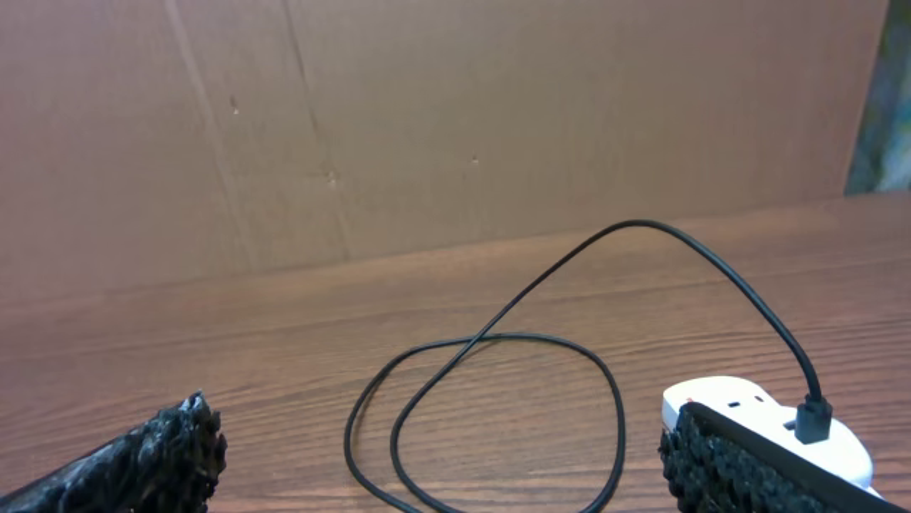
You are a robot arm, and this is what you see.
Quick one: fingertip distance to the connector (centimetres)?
21.3 cm
